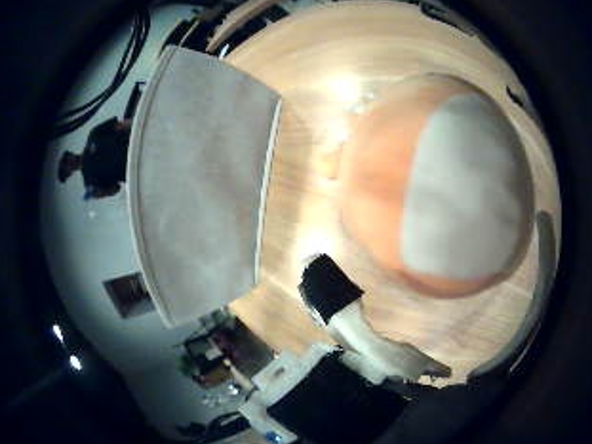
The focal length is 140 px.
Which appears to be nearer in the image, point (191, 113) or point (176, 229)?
point (191, 113)

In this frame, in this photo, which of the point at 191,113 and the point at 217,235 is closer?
the point at 191,113

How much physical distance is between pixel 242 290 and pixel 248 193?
16.1 centimetres

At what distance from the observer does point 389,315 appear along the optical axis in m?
0.11

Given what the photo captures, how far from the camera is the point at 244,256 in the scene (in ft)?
0.65

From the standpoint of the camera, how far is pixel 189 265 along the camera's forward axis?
0.13m

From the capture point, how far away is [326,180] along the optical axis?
0.463 feet

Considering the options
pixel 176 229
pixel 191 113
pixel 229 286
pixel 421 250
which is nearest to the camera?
pixel 421 250

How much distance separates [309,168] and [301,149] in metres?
0.03

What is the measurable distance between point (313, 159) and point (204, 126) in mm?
115

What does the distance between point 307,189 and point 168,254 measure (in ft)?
0.53

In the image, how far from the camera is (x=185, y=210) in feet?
0.38

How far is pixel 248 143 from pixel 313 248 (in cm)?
14.4

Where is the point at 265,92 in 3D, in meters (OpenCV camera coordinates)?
(-0.037, -0.161, 0.133)

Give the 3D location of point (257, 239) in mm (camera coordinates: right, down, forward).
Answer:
(-58, 26, 212)

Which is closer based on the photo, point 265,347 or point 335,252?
point 335,252

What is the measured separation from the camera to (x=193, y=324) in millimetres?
2460

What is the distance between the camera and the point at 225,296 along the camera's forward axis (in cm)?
18.8

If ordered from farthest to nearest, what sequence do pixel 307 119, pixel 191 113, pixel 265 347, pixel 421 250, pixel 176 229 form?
pixel 265 347 > pixel 307 119 > pixel 176 229 > pixel 191 113 > pixel 421 250

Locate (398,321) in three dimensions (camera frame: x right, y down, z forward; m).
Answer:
(0.107, 0.104, 0.108)

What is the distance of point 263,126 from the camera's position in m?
0.15

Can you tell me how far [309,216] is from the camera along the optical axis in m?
0.16

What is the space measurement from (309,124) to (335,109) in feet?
0.11
